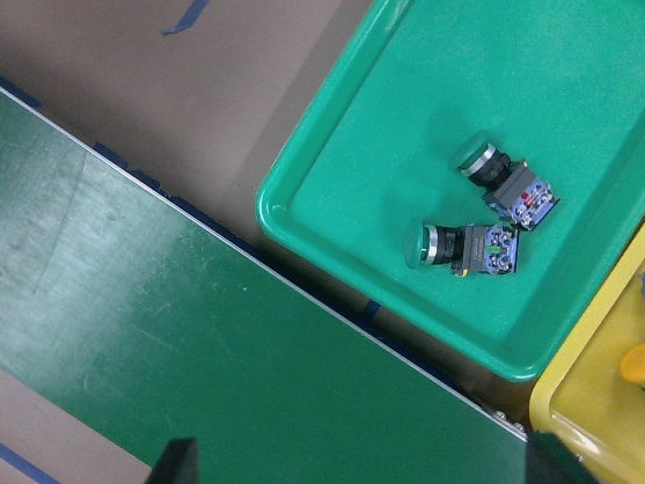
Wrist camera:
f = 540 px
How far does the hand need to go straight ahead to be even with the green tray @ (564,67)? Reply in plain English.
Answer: The approach depth from the fingertips to the green tray @ (564,67) is about 10.9 inches.
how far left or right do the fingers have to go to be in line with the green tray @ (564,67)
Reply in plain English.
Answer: Measured sideways from the fingers, the position of the green tray @ (564,67) is 7.0 inches to the right.
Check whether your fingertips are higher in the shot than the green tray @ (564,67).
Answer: No.
